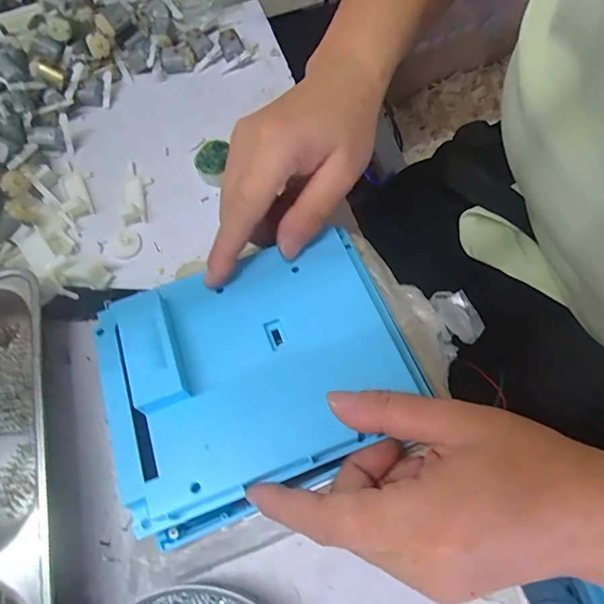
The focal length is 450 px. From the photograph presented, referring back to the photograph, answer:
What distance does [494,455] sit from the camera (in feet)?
0.586

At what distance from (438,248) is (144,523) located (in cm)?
29.3

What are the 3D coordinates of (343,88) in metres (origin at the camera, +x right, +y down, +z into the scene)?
(0.024, -0.122, 0.258)

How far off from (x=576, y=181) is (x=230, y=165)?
17.7 cm

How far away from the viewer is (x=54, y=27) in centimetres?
37.7

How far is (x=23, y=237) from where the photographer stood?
12.90 inches

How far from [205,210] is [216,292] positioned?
12.1cm

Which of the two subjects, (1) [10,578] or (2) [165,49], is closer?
(1) [10,578]

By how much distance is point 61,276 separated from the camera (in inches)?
12.68

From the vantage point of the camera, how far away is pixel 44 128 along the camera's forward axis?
36.8 cm

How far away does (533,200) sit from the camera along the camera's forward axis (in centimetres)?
25.2

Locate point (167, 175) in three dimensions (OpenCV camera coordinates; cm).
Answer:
(-10.9, -10.3, 36.7)

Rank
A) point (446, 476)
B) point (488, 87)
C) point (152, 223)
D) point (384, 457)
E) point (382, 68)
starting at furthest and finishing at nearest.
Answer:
point (488, 87)
point (152, 223)
point (382, 68)
point (384, 457)
point (446, 476)

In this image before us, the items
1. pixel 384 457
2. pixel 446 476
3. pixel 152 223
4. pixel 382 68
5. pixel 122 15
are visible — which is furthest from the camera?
pixel 122 15

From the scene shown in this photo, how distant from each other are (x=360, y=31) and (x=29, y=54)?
11.11 inches

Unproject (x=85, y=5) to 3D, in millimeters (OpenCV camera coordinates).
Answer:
(-190, -260, 395)

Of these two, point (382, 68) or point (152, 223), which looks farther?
point (152, 223)

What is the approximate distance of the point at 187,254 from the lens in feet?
1.119

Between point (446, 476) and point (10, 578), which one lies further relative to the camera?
point (10, 578)

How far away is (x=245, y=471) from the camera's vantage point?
0.212m

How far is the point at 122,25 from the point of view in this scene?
390mm

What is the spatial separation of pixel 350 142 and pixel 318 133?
0.020 meters
